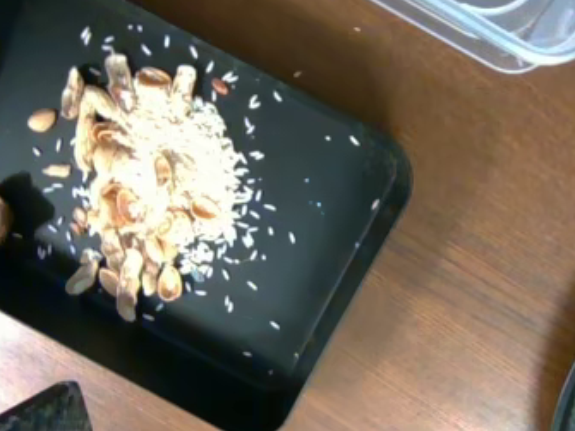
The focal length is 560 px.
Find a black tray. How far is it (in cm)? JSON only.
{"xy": [2, 7], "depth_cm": 30.8}
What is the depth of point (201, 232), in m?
0.322
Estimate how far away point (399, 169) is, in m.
0.305
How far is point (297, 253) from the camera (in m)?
0.323
